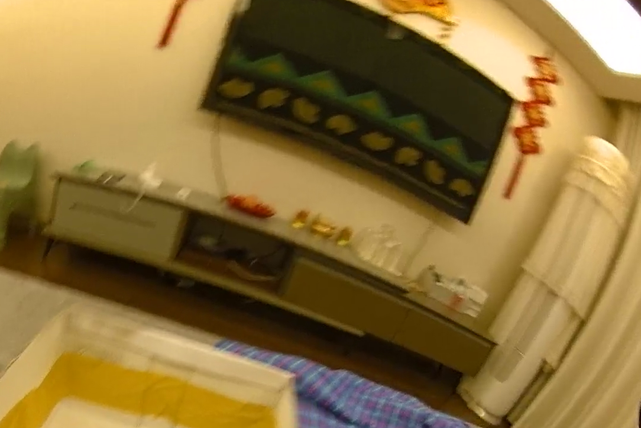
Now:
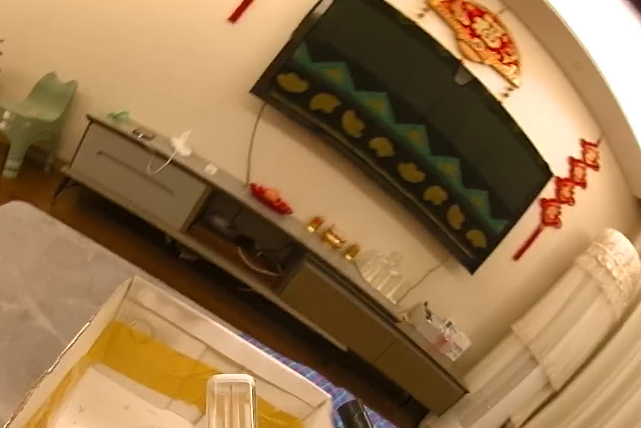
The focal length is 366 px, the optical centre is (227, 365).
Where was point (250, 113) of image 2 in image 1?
[206, 129]
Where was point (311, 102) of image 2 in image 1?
[260, 100]
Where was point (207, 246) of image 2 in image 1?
[199, 268]
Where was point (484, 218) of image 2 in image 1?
[462, 165]
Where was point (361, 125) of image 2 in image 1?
[315, 109]
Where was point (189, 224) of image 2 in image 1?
[176, 251]
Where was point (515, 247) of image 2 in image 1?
[502, 184]
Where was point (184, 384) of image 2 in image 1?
[145, 398]
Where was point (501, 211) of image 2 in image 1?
[477, 152]
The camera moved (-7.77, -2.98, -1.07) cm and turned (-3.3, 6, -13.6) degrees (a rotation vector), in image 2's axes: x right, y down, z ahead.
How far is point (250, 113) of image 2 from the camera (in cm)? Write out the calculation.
Same point in image 1: (206, 129)
Lens distortion: too large to triangulate
Depth ~ 137.9 cm
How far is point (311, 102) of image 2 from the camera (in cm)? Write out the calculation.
Same point in image 1: (260, 100)
Lens distortion: too large to triangulate
Depth ~ 123.6 cm
